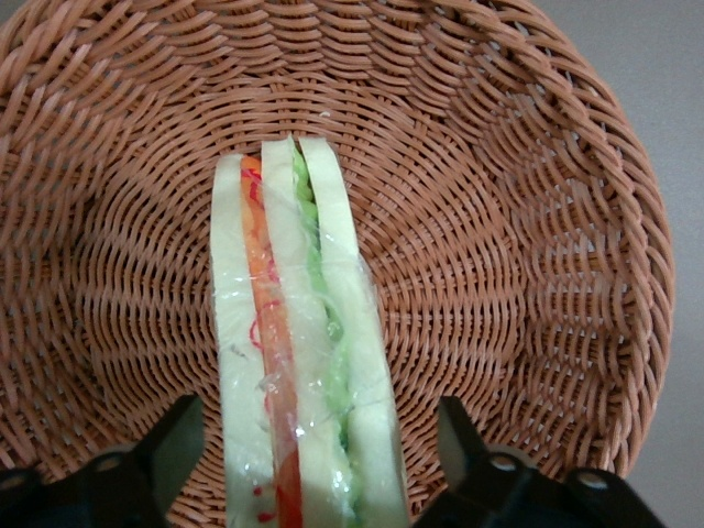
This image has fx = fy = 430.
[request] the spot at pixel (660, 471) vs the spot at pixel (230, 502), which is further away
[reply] the spot at pixel (660, 471)
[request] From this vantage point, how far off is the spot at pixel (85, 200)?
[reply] 197mm
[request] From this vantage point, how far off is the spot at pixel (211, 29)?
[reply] 164mm
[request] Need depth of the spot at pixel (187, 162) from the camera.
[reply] 193mm
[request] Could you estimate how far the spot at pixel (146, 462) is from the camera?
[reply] 114mm
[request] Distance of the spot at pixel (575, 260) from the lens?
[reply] 174mm
